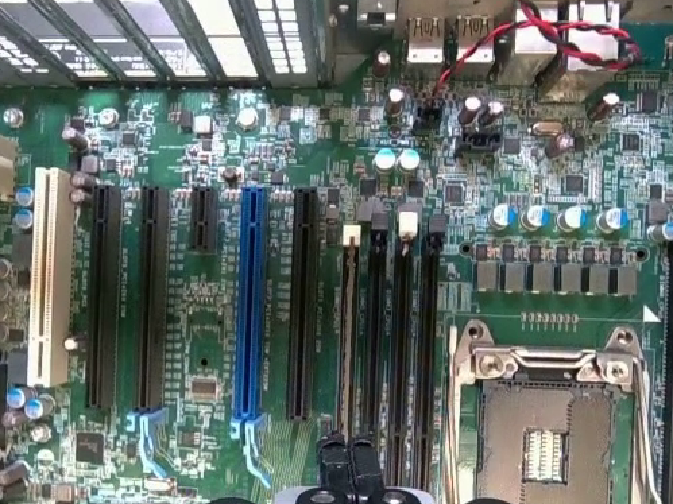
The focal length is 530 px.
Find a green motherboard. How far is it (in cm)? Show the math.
Location: (528, 429)
Edge pixels: (72, 315), (665, 288)
Span in the image = √((665 − 72)² + (315 − 288)²) = 594 px
Actual span ≈ 23.6 cm
Distance from the camera = focal length × actual span ÷ span in the image = 530 × 23.6 ÷ 594 = 21.1 cm
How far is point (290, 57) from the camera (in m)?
0.19
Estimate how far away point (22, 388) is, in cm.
21.5
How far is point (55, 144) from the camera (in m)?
0.22
